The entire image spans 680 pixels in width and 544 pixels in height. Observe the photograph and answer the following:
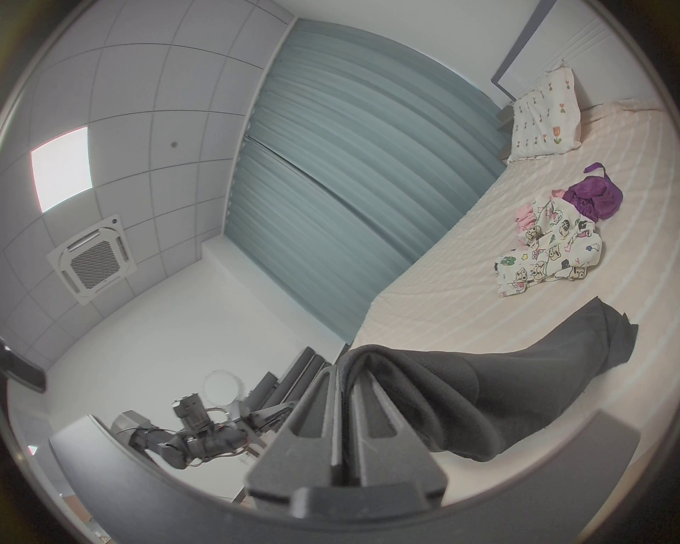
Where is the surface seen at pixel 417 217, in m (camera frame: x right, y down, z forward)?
(0.713, -0.498, 1.577)

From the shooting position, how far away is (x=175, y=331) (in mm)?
1962

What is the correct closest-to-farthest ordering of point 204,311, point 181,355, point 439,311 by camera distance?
point 439,311
point 181,355
point 204,311

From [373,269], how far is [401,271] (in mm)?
312

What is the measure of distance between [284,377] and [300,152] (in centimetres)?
267.4

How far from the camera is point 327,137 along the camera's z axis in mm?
1552

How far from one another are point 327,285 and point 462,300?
1.947m

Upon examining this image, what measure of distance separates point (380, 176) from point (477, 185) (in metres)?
0.859

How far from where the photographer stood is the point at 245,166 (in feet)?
6.860

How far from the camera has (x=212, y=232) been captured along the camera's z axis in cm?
269.8

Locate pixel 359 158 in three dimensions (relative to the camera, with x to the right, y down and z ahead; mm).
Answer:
(187, -1055, 1537)

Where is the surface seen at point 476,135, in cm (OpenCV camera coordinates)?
(111.1, -110.5, 104.6)

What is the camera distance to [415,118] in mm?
1182

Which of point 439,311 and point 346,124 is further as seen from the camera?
point 346,124

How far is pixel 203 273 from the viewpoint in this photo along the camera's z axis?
2668 millimetres

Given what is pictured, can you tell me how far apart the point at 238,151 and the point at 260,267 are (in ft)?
5.835

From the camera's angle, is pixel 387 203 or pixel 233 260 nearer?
pixel 387 203

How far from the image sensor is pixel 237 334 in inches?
94.17

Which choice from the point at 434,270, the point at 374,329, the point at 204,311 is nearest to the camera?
the point at 434,270

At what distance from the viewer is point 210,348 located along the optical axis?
2095 millimetres

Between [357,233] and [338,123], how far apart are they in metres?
1.116

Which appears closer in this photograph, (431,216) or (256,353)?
(431,216)

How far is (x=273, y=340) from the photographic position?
102.20 inches
